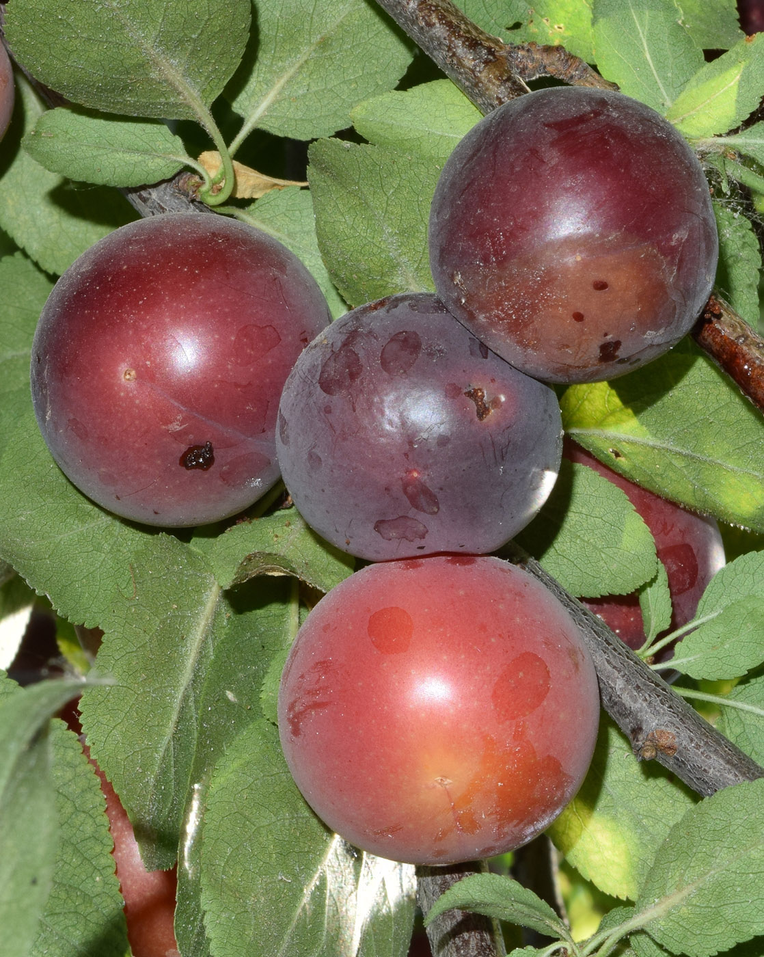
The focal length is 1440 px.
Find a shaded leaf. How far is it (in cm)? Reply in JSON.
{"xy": [104, 147], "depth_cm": 22.3}
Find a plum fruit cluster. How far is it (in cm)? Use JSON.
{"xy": [404, 450], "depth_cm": 18.8}
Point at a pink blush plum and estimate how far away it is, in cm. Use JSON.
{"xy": [439, 708], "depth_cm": 18.8}
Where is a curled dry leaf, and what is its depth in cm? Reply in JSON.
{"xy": [244, 178], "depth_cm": 23.8}
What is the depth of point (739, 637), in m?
0.213
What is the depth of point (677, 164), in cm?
18.7
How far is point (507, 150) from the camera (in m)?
0.188
